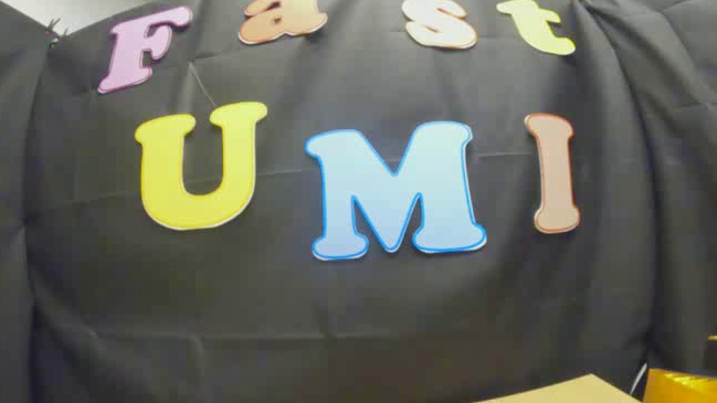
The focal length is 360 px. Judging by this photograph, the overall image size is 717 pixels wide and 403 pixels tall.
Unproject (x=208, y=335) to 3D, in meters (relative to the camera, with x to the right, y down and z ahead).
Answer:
(-0.314, 0.310, 0.630)

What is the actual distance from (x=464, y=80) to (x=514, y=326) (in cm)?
65.7

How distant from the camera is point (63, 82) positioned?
742 millimetres

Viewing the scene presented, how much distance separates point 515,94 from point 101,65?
114.3cm

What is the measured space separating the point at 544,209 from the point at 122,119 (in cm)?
104.1

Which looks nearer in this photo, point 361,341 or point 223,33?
point 361,341

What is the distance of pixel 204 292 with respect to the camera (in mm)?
652

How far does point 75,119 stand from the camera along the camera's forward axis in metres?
0.718

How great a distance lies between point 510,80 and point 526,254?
500 millimetres

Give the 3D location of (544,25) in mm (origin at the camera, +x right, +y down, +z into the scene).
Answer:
(592, -662, 865)

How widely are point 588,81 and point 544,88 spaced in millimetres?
215

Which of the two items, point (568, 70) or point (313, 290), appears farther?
point (568, 70)

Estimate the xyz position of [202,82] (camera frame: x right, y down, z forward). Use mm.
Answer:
(-366, -347, 753)

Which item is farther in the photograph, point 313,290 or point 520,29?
point 520,29

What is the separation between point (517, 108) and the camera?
0.781 metres

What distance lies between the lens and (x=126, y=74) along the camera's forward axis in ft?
2.445

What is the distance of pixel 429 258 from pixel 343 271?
176 millimetres

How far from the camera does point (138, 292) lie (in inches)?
25.06

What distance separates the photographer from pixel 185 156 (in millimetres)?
711

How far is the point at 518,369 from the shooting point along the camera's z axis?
638 mm

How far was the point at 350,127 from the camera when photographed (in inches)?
29.38
